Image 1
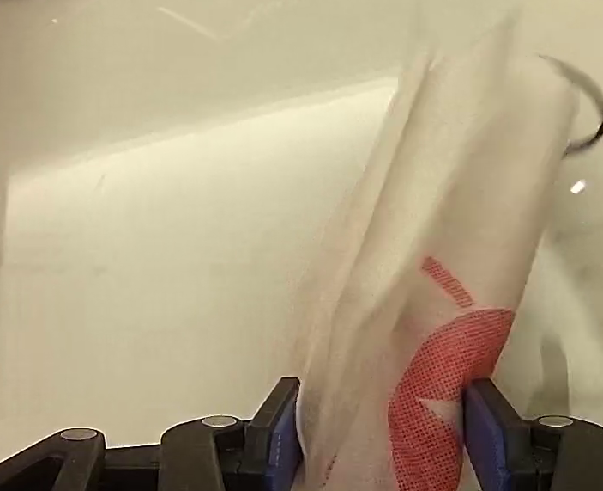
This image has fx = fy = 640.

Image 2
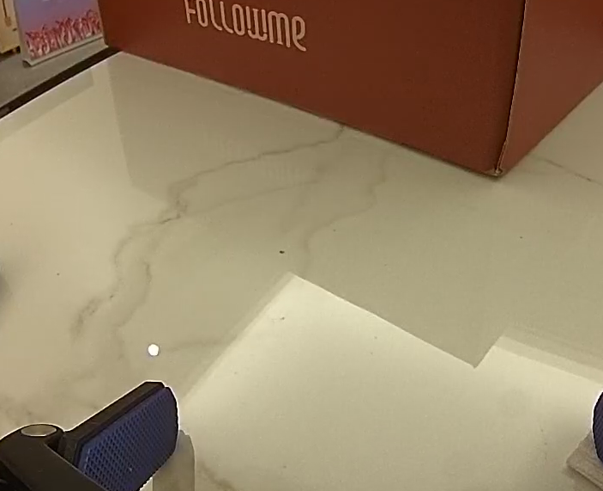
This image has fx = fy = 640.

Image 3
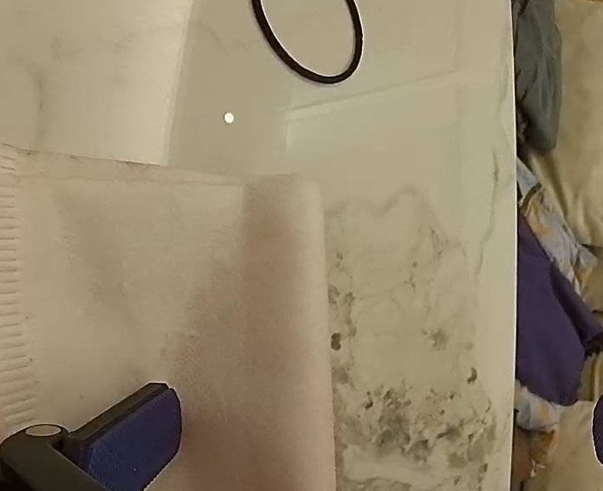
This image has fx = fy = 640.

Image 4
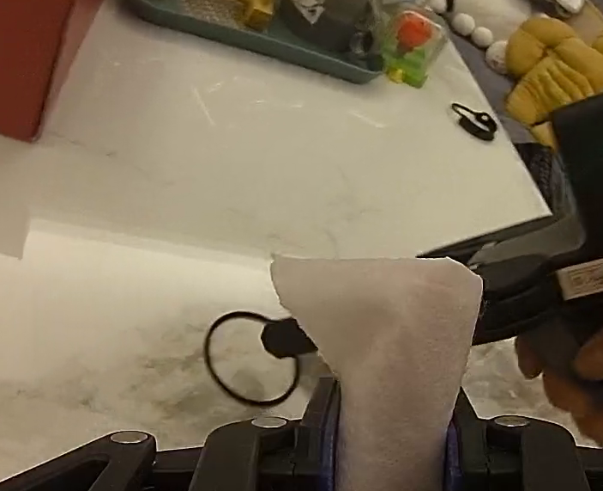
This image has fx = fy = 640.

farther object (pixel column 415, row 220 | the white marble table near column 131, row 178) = pixel column 415, row 220
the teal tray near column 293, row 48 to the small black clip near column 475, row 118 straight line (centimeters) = 22.8
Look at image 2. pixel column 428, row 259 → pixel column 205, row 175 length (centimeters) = 10.0
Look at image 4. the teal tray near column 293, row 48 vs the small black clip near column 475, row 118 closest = teal tray
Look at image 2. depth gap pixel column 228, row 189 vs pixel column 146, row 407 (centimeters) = 11.7
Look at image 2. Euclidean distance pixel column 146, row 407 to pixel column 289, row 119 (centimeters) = 18.7
